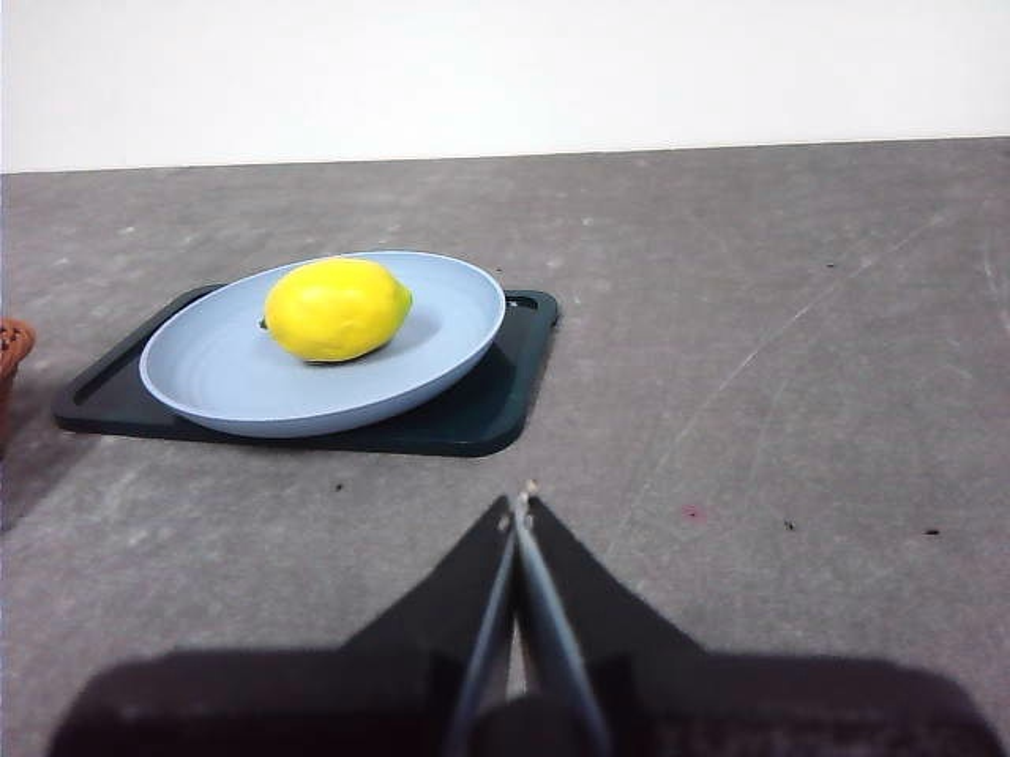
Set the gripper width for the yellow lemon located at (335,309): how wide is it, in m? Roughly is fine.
Roughly 0.08 meters

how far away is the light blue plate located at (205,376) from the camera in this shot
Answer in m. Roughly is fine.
Roughly 0.41 meters

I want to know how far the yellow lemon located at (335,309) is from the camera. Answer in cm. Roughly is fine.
Roughly 39 centimeters

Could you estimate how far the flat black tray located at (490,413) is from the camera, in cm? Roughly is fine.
Roughly 37 centimeters

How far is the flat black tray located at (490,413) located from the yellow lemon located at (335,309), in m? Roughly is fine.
Roughly 0.10 meters

